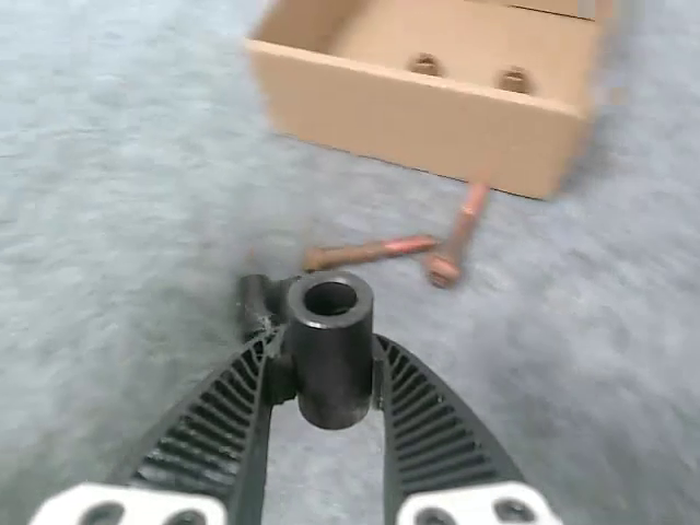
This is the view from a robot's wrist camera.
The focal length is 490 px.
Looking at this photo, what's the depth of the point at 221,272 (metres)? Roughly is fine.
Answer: 0.28 m
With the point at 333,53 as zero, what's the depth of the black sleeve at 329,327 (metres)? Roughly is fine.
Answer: -0.27 m
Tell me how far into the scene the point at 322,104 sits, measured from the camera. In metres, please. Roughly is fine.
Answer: 0.30 m
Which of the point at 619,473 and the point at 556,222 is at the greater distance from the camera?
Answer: The point at 556,222
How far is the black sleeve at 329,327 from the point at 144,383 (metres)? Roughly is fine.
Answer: 0.18 m
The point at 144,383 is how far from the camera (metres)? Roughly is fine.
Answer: 0.25 m
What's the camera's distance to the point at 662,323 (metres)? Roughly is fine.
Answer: 0.24 m
